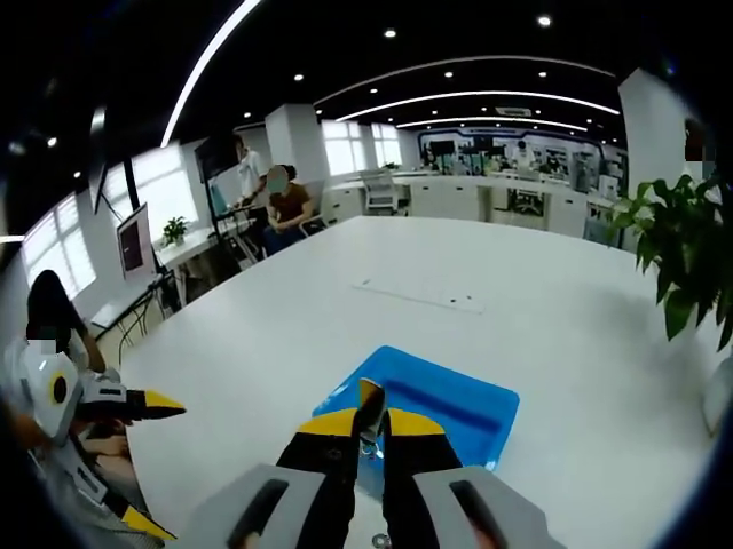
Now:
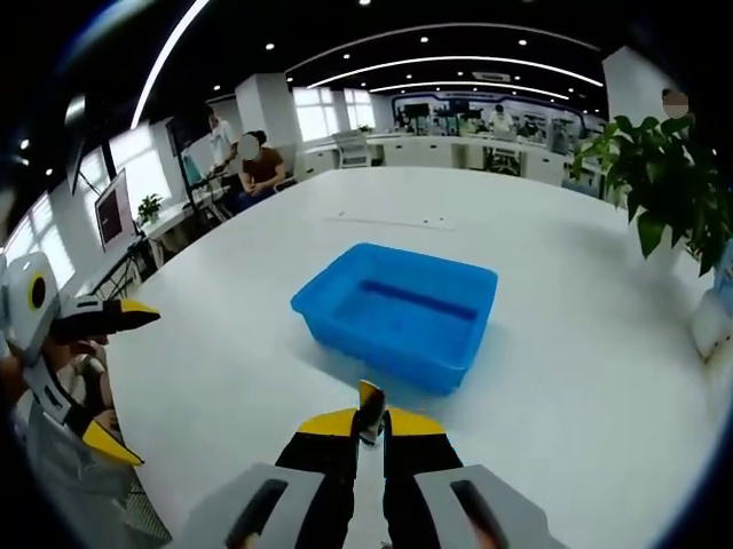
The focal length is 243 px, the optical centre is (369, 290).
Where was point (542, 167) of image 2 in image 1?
[565, 208]
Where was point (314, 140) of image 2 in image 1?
[341, 174]
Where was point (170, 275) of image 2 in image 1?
[192, 320]
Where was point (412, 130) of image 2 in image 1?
[438, 169]
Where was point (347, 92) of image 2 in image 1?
[375, 126]
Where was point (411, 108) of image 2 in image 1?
[437, 145]
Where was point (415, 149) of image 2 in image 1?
[441, 190]
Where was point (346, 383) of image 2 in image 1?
[363, 487]
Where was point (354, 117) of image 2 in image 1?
[381, 153]
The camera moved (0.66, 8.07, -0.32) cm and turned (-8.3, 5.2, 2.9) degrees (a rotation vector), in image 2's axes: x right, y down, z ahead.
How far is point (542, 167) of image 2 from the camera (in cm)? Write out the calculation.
In image 1: (565, 208)
Lens distortion: too large to triangulate
Estimated depth ≈ 163.8 cm
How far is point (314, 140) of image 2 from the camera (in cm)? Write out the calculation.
In image 1: (341, 174)
Lens distortion: too large to triangulate
Estimated depth ≈ 445.6 cm
